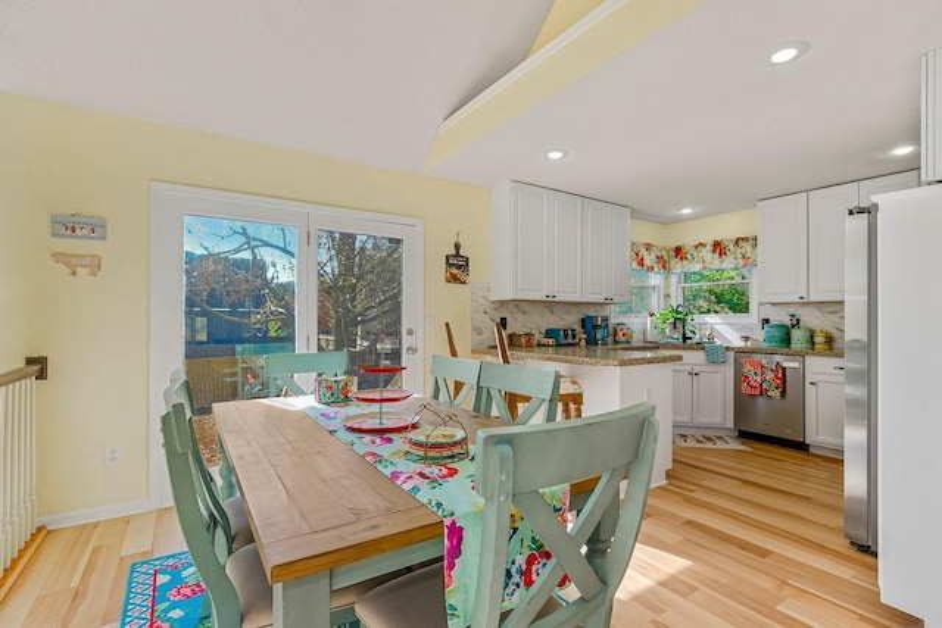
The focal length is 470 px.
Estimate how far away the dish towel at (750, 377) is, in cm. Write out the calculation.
Edges: (752, 357), (751, 396)
Physical size ≈ 35.2 cm
Size in pixels = sqrt((752 - 751)^2 + (396 - 357)^2) = 39 px
Distance from the camera = focal length * physical size / size in pixels = 470 * 35.2 / 39 = 424.2 cm
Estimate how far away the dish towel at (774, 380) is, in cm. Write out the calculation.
Edges: (774, 361), (774, 399)
Physical size ≈ 33.0 cm
Size in pixels = 399 - 361 = 38 px
Distance from the camera = focal length * physical size / size in pixels = 470 * 33.0 / 38 = 408.2 cm
